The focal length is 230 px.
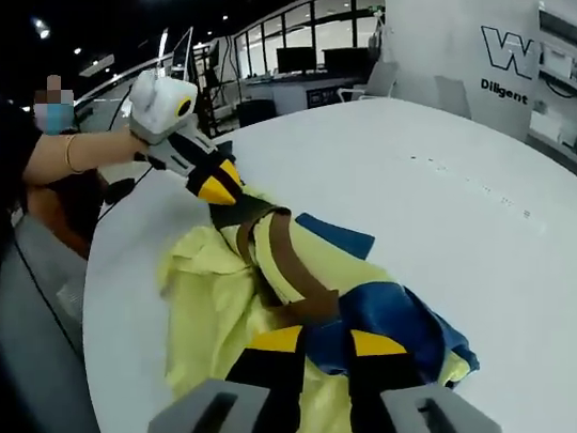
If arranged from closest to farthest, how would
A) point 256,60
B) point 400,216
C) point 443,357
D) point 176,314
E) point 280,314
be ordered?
point 443,357 < point 280,314 < point 176,314 < point 400,216 < point 256,60

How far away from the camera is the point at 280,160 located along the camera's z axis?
0.40 metres

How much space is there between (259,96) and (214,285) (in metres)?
2.81

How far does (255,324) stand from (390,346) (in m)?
0.11

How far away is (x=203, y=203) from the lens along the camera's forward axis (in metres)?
0.33

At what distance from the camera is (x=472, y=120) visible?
5.260ft

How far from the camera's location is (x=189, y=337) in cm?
15.9

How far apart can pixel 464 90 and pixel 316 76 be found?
1.57m

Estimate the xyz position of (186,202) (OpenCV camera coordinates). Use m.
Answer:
(-0.167, -0.024, 0.340)

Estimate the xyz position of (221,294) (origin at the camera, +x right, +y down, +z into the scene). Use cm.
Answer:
(-5.9, 6.6, 18.1)

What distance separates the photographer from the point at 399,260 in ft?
0.63

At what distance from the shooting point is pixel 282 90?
2116mm

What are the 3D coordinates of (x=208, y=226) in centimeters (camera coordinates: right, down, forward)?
(-10.4, 1.1, 28.1)

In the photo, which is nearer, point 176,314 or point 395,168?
point 176,314

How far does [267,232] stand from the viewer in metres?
0.20

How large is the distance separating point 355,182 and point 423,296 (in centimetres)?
19.4

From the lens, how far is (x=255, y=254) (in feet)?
0.61

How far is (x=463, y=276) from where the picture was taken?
16.1cm

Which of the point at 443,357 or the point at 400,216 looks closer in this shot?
the point at 443,357

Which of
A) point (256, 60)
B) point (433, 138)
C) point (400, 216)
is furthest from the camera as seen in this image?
point (256, 60)

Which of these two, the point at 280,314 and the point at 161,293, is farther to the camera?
the point at 161,293

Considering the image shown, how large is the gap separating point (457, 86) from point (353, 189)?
1.88 metres

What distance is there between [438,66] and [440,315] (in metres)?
2.60
